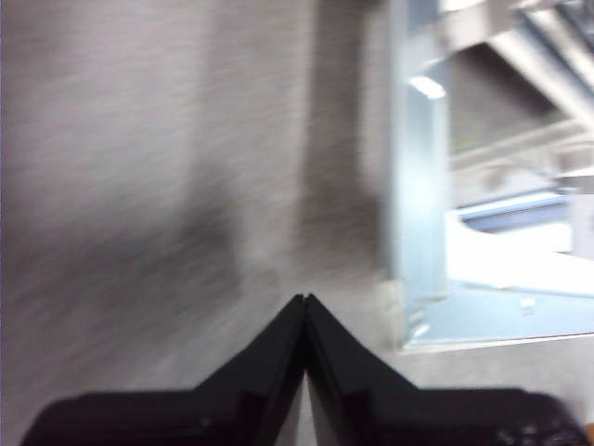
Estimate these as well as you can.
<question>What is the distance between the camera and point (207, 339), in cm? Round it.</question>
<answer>Somewhere near 14cm.</answer>
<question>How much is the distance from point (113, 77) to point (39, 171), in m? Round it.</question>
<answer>Just about 0.04m.</answer>
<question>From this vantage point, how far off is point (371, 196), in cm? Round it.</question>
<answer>It's roughly 20cm from the lens.</answer>
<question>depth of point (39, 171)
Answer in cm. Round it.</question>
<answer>Its depth is about 11cm.</answer>
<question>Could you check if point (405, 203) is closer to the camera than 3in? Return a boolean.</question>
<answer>False</answer>
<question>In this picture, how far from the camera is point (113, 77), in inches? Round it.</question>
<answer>Close to 5in.</answer>
